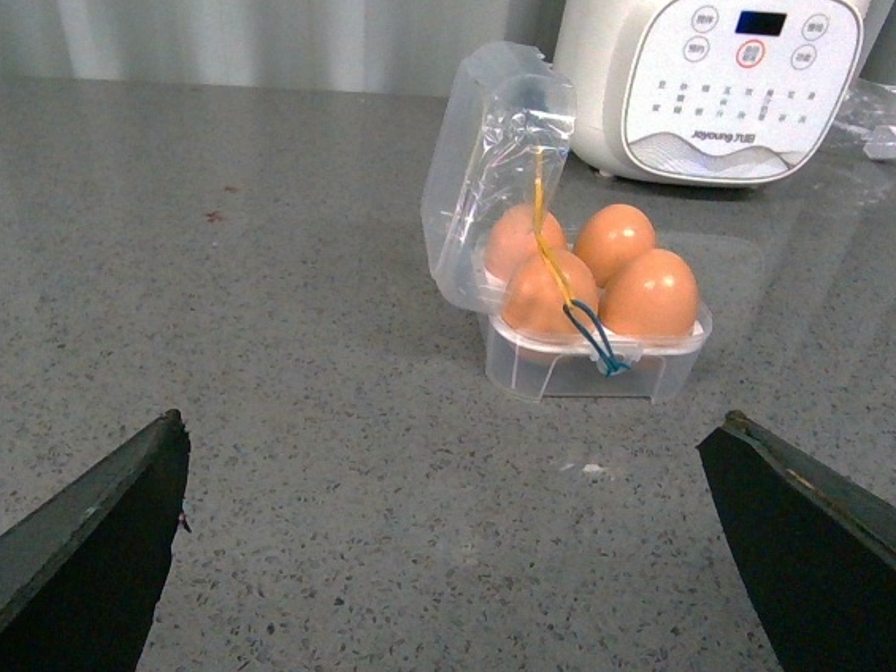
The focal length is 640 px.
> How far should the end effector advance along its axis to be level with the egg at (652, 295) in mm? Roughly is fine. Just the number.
153
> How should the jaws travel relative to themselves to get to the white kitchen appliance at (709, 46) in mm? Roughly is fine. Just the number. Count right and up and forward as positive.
(208, 7, 375)
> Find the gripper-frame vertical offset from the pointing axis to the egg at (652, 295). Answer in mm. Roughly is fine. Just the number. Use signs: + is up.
-61
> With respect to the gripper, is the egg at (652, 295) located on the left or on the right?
right
